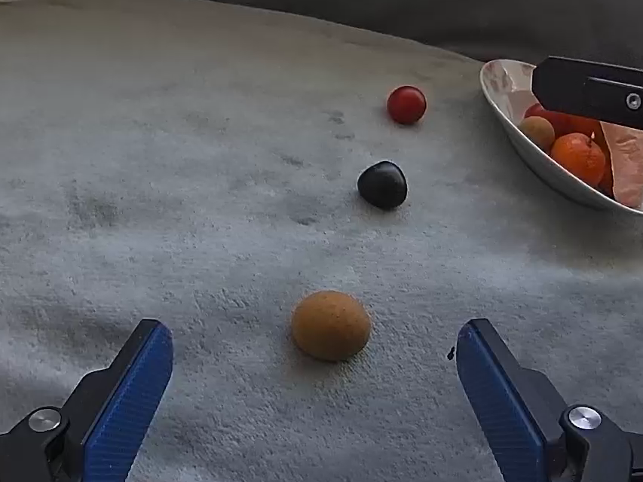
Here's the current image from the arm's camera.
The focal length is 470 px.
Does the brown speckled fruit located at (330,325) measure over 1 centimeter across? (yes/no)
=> yes
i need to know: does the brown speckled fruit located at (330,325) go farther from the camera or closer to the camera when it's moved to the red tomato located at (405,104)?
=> farther
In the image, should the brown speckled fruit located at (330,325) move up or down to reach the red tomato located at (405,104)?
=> up
